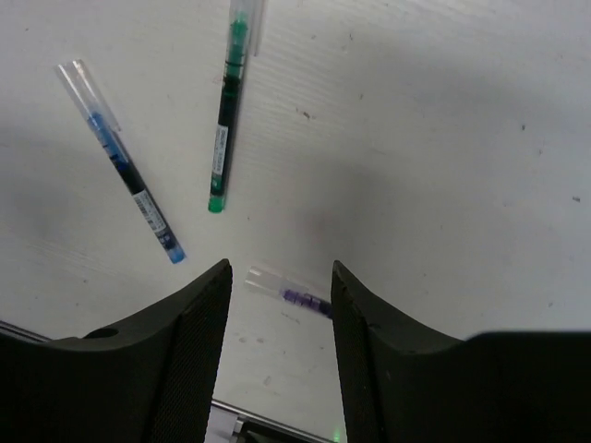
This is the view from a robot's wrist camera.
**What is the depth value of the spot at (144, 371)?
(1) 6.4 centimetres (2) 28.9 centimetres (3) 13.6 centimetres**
(1) 6.4 centimetres

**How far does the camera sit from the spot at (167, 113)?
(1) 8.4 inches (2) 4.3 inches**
(1) 8.4 inches

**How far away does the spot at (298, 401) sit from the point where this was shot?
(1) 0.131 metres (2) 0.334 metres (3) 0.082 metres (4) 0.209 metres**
(2) 0.334 metres

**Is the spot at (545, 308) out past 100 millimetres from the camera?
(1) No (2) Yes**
(2) Yes

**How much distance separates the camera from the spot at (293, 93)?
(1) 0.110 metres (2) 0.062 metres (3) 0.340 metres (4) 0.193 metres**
(4) 0.193 metres

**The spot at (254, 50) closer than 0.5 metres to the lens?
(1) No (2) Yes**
(2) Yes

